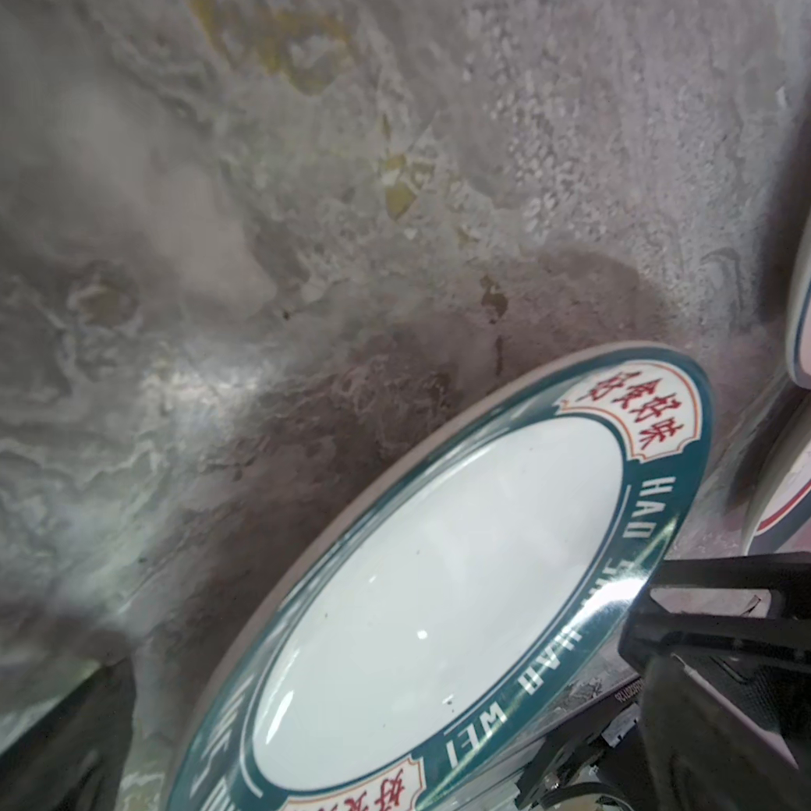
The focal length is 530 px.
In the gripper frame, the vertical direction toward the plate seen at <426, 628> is down.
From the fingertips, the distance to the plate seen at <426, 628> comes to 5 centimeters.
